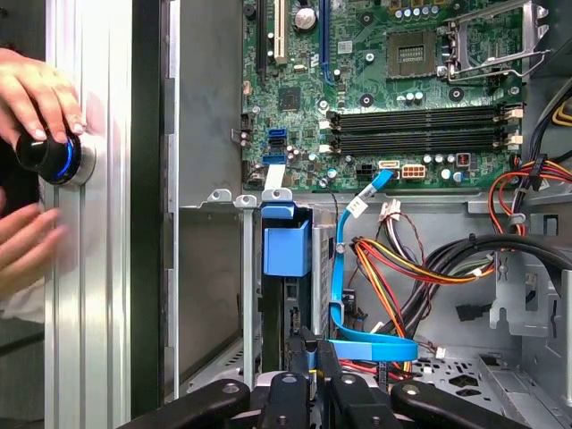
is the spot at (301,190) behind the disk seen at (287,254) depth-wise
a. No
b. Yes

b.

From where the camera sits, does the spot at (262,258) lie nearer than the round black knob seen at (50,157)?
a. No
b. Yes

b.

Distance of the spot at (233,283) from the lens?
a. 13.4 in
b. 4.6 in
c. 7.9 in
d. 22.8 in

a.

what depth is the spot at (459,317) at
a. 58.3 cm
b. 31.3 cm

b.

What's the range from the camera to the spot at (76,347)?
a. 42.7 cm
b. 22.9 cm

a.

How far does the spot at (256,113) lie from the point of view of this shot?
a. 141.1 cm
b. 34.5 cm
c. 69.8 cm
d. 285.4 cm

b.

